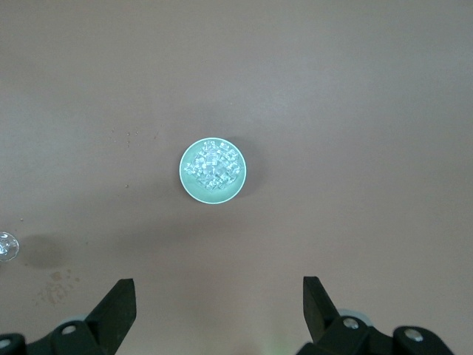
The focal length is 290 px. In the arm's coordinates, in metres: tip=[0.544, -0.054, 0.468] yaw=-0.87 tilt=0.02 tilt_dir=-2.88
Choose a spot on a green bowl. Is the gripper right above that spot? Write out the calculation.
Green bowl: pixel (217, 196)
Where the gripper would land: (233, 178)
Error right in the image: about -0.032 m
Error up in the image: about -0.037 m
Image right, in the arm's axes = (cos(yaw), sin(yaw)) = (cos(-0.87), sin(-0.87)) = (0.645, -0.764)
Image up, in the arm's axes = (-sin(yaw), cos(yaw)) = (0.764, 0.645)
Move = error right * image right + error up * image up = -0.032 * (0.645, -0.764) + (-0.037) * (0.764, 0.645) = (-0.049, 0.001) m
Goal = tip + move = (0.544, -0.054) + (-0.049, 0.001) = (0.495, -0.053) m
Distance to move = sqrt((-0.049)^2 + 0.001^2) = 0.049 m
Lined up (within 0.02 m)? 0.049 >= 0.02, so no
